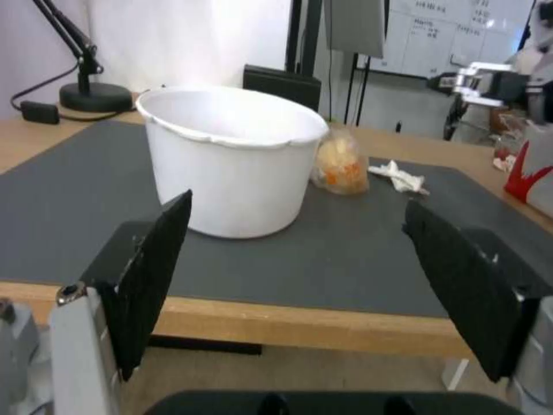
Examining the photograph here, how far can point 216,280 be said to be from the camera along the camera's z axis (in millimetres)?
260

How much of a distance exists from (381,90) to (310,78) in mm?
2677

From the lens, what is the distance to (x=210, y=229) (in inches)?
11.82

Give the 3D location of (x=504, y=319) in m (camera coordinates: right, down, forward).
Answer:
(0.066, 0.024, 0.079)

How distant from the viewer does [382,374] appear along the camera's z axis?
46.64 inches

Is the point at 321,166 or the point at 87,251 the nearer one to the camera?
the point at 87,251

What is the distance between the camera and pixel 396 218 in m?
0.40

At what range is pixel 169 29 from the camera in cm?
75.4

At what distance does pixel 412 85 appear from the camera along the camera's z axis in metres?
3.06

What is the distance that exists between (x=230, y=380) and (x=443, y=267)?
1.11m

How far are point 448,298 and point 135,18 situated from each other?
2.889 feet

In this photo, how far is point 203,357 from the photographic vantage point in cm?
112.7

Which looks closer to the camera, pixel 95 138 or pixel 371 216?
pixel 371 216

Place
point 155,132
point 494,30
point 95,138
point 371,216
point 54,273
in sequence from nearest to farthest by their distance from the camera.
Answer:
1. point 54,273
2. point 155,132
3. point 371,216
4. point 95,138
5. point 494,30

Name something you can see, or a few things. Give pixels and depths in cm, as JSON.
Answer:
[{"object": "crumpled white tissue", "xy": [400, 176], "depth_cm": 48.0}]

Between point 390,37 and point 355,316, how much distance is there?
2.99 m

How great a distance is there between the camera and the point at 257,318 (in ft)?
0.78

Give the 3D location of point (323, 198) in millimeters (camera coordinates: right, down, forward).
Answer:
(71, -11, 419)
